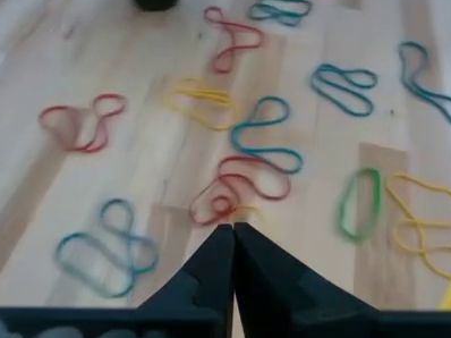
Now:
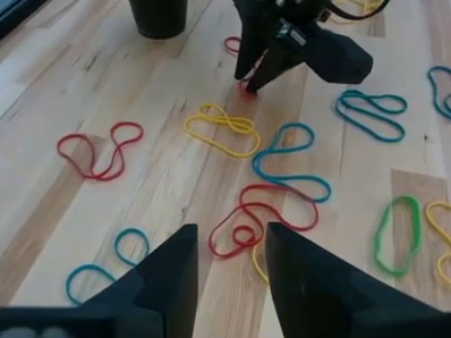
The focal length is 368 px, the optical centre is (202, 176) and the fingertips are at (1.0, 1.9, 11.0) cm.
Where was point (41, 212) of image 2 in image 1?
[27, 184]
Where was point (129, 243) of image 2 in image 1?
[115, 212]
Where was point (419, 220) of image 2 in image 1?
[380, 190]
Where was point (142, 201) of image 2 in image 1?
[126, 172]
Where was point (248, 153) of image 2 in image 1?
[227, 126]
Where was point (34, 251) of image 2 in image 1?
[23, 222]
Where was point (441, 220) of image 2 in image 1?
[399, 190]
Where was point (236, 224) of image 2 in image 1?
[214, 194]
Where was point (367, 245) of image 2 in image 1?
[333, 212]
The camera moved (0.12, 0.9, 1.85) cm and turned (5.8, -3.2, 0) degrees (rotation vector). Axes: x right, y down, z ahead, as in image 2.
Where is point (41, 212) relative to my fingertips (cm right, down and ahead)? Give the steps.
In image 1: (27, 184)
Lens distortion: small
With the camera's turn undone = (27, 184) rotated by (-5.8, 3.2, 0) degrees = (50, 221)
Parallax in x = 50 - 41 = 9 px, too small to triangulate
Depth by eye ≈ 31.0 cm
Right of the camera = (x - centre x) · depth / focal length = (41 - 202) · 31.0 / 368 = -13.6 cm
Down from the camera = (y - centre y) · depth / focal length = (212 - 176) · 31.0 / 368 = 3.0 cm
Offset = (right, down, depth) - fingertips = (-13.6, 3.0, 31.0) - (1.0, 1.9, 11.0) = (-14.6, 1.1, 20.0) cm
Between the fingers? no
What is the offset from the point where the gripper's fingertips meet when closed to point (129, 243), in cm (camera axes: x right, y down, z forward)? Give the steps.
In image 1: (115, 212)
Lens distortion: small
With the camera's turn undone = (115, 212) rotated by (-5.8, 3.2, 0) degrees = (135, 249)
Parallax in x = 135 - 129 = 6 px, too small to triangulate
Depth by eye ≈ 29.0 cm
Right of the camera = (x - centre x) · depth / focal length = (129 - 202) · 29.0 / 368 = -5.8 cm
Down from the camera = (y - centre y) · depth / focal length = (243 - 176) · 29.0 / 368 = 5.3 cm
Offset = (right, down, depth) - fingertips = (-5.8, 5.3, 29.0) - (1.0, 1.9, 11.0) = (-6.8, 3.4, 18.0) cm
Between the fingers? no
